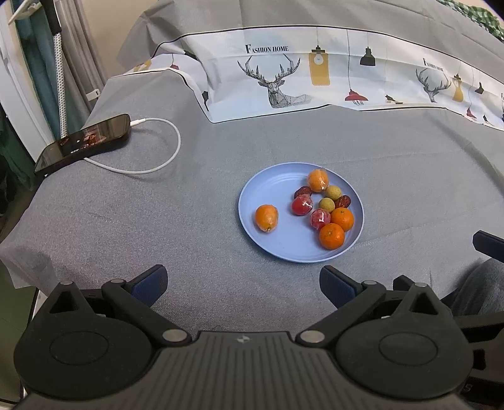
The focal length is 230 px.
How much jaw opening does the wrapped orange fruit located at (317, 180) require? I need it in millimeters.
Approx. 38 mm
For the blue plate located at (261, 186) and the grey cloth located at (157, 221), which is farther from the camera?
The blue plate
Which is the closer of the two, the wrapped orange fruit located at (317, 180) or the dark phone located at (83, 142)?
The dark phone
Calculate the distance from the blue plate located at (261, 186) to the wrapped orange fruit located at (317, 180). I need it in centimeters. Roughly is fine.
Approx. 9 cm
